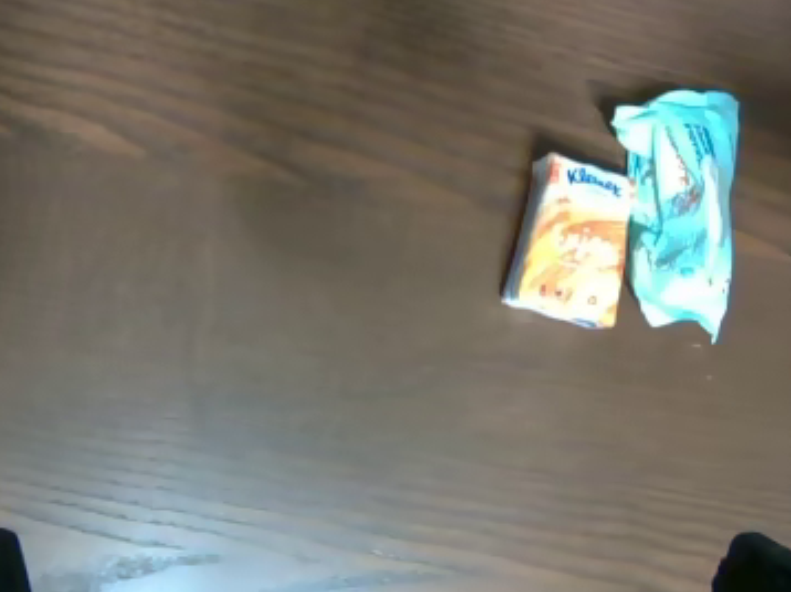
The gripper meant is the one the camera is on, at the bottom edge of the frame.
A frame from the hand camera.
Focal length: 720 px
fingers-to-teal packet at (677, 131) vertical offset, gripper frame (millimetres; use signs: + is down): -3
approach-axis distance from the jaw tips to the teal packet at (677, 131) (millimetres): 272
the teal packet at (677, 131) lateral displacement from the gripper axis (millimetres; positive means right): +145
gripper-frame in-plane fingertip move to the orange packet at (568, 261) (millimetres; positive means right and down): (+92, +51)
